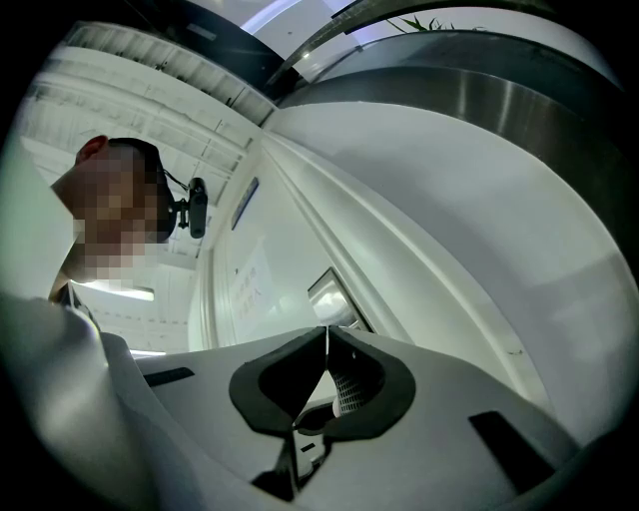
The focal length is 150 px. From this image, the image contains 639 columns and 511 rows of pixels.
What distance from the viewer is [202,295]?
0.735 meters

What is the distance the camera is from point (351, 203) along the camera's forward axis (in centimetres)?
20.3

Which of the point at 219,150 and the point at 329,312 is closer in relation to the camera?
the point at 329,312

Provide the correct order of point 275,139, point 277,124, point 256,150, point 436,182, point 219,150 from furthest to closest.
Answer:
point 219,150, point 256,150, point 277,124, point 275,139, point 436,182

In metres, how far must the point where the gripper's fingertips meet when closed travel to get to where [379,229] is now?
0.127

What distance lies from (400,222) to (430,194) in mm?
71

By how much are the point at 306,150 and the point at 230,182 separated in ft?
3.343

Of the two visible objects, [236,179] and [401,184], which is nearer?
[401,184]

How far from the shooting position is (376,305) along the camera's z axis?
6.52 inches

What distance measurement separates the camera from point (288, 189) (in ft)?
1.198

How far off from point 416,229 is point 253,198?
66.8cm

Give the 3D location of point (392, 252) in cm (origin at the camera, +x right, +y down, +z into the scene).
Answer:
(7.9, -0.2, 15.6)

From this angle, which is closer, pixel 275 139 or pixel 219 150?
pixel 275 139

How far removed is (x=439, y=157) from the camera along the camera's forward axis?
15.5cm

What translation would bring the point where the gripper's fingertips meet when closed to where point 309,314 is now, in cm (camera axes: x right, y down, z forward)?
(-1.6, 6.3, 16.5)

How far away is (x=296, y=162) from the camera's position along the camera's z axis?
34.8 centimetres

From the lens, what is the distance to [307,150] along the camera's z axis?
313 mm

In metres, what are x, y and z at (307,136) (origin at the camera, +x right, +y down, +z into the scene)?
(-0.044, -0.371, 0.403)

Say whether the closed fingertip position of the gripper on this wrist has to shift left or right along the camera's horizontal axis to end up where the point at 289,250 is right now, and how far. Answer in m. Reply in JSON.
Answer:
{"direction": "left", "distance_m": 0.069}

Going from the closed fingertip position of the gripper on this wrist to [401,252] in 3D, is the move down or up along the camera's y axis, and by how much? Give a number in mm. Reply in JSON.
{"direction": "up", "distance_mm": 55}

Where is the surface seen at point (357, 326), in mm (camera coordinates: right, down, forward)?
(52, 104, 197)

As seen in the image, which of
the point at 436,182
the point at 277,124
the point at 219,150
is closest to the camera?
the point at 436,182

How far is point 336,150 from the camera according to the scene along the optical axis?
0.294 metres

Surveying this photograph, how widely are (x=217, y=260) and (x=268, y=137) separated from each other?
74.1 cm

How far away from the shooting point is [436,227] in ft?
0.492

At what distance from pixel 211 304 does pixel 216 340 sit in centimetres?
20.3

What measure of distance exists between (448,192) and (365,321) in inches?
8.02
